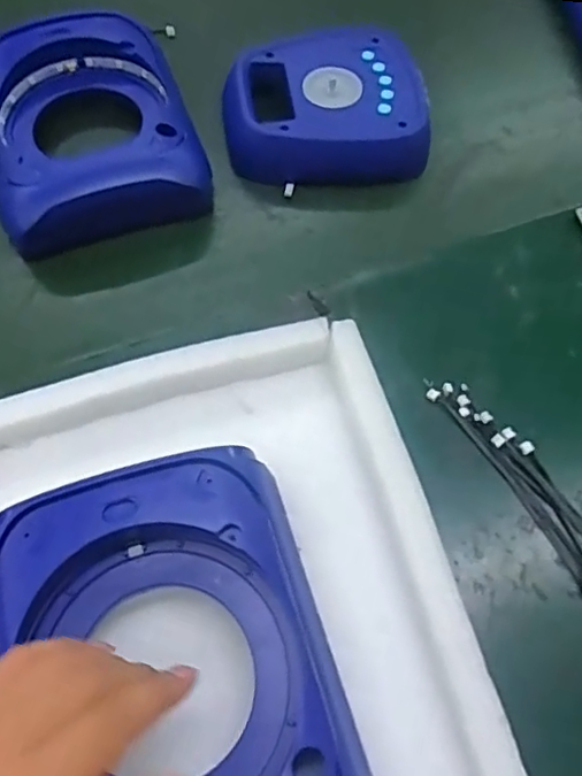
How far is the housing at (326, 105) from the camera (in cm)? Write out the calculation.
Edge pixels: (221, 111), (430, 111)
Physical span ≈ 19.0 cm
Span in pixels = 430 − 221 = 209 px
Focal length ≈ 670 px
Distance from the camera = focal length × physical span ÷ span in pixels = 670 × 19.0 ÷ 209 = 60.9 cm
